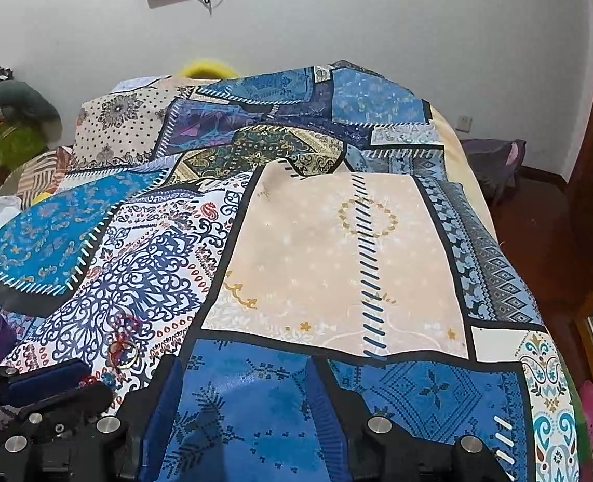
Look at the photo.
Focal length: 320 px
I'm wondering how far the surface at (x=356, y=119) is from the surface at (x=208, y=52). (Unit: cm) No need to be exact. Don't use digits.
one hundred two centimetres
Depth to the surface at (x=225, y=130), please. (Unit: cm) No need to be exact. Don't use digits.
sixty-two centimetres
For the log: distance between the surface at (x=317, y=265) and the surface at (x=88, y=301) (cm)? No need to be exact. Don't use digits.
seventeen centimetres
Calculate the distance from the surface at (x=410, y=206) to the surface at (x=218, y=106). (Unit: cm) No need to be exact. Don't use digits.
fifty centimetres
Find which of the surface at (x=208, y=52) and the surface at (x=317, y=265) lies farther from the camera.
the surface at (x=208, y=52)
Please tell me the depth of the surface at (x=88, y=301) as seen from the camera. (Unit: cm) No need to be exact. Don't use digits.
eighteen centimetres
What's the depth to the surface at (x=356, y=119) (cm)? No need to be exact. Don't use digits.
fifty-nine centimetres
